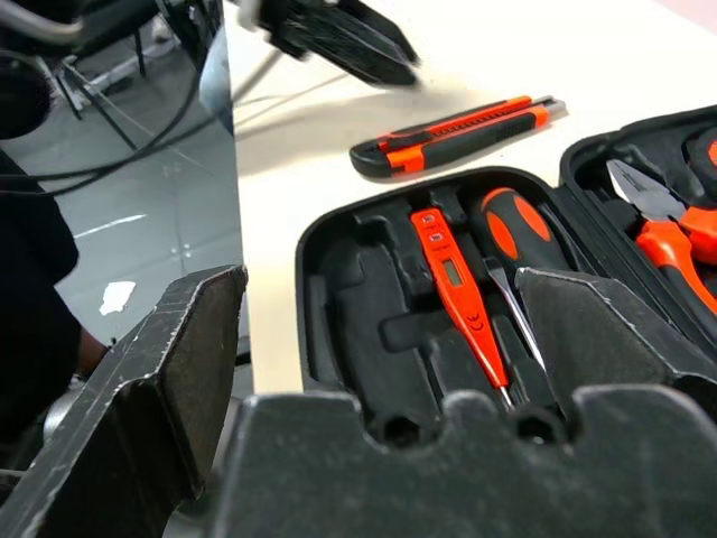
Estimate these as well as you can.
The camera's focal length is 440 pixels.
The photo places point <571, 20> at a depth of 38.2 cm.
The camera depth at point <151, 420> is 6.1 cm.
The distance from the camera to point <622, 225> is 21.7 cm.
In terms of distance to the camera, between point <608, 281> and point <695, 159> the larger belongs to point <695, 159>.
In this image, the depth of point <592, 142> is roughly 24.8 cm.
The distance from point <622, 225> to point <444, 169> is 11.6 cm.
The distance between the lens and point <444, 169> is 29.6 cm.
